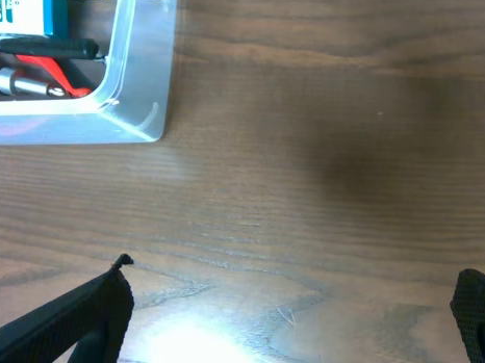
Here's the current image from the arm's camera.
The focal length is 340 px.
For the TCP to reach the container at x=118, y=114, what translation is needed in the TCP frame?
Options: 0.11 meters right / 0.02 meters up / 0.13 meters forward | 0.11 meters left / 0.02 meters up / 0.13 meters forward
0.11 meters left / 0.02 meters up / 0.13 meters forward
